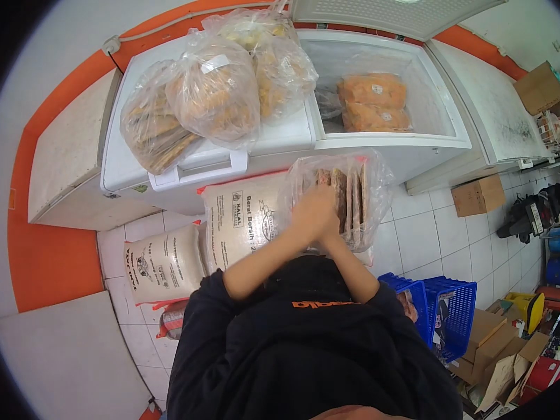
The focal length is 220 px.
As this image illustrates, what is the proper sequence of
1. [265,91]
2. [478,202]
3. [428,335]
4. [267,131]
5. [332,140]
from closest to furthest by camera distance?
1. [265,91]
2. [267,131]
3. [332,140]
4. [428,335]
5. [478,202]

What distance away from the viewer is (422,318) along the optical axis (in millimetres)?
1009

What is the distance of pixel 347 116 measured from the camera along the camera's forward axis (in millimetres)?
1007

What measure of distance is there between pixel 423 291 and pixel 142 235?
1.90 meters

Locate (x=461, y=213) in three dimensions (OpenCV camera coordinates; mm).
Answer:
(1501, 4, 1325)

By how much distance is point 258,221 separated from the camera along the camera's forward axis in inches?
26.02

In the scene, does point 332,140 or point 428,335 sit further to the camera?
point 428,335

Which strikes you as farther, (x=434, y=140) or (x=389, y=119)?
(x=389, y=119)

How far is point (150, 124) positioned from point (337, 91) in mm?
1015

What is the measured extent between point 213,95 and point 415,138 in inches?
26.99

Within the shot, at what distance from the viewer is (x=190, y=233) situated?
1.00 metres

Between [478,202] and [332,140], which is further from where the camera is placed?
[478,202]

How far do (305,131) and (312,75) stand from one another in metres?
0.16

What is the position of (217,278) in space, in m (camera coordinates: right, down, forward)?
(-0.108, 0.113, 0.341)

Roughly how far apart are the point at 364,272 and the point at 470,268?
1.84 meters

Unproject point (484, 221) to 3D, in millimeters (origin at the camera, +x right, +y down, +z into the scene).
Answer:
(1907, 79, 1336)

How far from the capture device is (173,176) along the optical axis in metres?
0.55

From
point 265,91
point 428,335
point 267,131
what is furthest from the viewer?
point 428,335

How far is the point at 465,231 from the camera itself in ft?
4.50

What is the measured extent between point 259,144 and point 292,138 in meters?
0.09

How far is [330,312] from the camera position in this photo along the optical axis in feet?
0.80

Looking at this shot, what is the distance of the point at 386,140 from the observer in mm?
654

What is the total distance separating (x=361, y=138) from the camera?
0.64 metres
